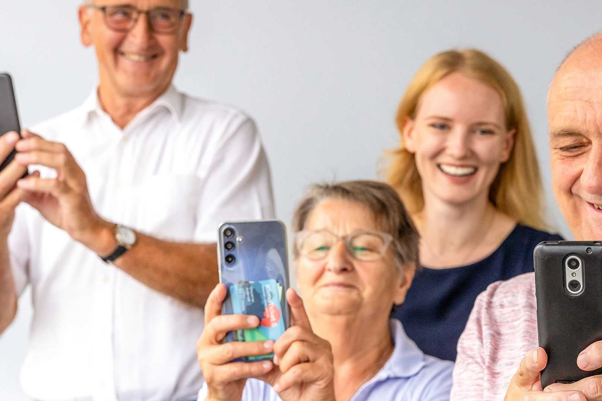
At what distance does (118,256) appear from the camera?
6.28 ft

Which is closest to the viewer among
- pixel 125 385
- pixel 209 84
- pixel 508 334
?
pixel 508 334

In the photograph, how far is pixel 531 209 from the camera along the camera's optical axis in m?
2.25

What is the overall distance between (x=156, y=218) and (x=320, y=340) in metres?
0.87

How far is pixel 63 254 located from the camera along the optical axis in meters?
2.14

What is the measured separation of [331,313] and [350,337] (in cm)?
6

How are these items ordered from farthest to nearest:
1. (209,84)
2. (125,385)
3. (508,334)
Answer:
(209,84) > (125,385) > (508,334)

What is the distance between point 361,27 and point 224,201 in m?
0.96

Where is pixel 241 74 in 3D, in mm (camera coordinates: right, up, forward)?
(-175, 374, 2793)

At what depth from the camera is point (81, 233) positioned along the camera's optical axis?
1.89 metres

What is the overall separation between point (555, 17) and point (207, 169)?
1416mm

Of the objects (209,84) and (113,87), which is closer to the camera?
(113,87)

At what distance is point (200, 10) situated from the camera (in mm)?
2787

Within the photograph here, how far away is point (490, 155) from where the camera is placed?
2184 millimetres

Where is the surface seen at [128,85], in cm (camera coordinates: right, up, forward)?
(-39, 26, 215)

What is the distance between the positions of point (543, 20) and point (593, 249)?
214 centimetres

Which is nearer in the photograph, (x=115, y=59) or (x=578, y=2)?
(x=115, y=59)

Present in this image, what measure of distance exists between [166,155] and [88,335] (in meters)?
0.45

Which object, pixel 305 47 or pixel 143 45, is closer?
pixel 143 45

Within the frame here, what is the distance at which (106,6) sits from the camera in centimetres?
213

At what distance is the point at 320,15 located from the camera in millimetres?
2828

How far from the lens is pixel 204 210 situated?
214cm

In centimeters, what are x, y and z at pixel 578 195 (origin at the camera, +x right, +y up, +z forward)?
(39, 1, 126)
